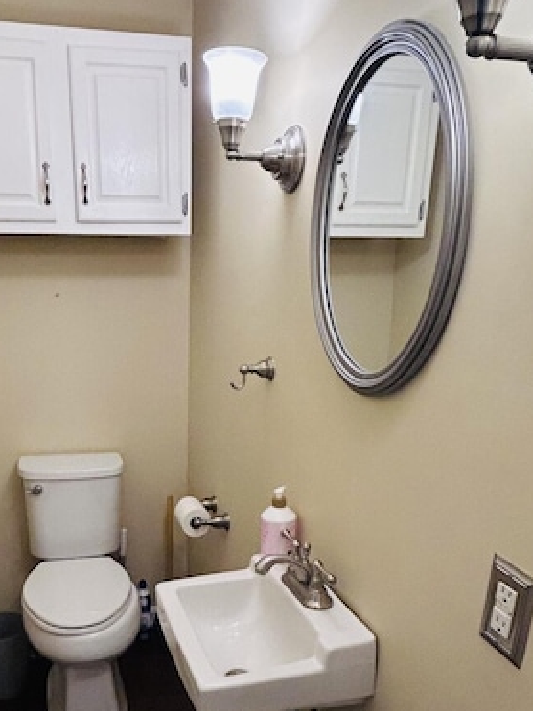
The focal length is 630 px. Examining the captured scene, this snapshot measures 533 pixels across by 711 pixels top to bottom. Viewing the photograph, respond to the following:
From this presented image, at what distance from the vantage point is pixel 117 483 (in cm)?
225

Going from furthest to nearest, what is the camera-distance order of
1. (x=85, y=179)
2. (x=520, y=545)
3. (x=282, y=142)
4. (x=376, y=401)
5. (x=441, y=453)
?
(x=85, y=179) → (x=282, y=142) → (x=376, y=401) → (x=441, y=453) → (x=520, y=545)

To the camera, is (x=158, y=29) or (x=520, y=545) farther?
(x=158, y=29)

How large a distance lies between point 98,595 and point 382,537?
1.17m

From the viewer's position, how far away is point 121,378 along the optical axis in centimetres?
236

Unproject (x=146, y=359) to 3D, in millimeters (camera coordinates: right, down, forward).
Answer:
(-470, 38, 2388)

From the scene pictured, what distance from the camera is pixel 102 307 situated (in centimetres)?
231

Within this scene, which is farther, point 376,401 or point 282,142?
point 282,142

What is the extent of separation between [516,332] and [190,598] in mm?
937

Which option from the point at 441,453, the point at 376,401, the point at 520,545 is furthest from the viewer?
the point at 376,401

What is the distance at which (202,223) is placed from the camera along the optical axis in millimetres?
2259

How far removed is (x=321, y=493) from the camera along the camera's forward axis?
53.0 inches

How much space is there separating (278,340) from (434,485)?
68cm

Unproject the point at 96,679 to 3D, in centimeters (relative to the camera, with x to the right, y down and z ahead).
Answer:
(-55, 106, 183)

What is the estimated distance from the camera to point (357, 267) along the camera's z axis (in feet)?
4.01

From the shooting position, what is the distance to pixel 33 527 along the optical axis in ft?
7.06

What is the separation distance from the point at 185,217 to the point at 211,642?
1.38 meters

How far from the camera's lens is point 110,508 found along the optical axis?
223 cm

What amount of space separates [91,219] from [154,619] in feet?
5.08

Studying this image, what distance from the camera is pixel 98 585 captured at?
195 centimetres

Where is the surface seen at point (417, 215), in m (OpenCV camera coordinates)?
(0.22, -0.20, 1.06)

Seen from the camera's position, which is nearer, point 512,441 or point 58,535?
point 512,441

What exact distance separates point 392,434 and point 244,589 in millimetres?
609
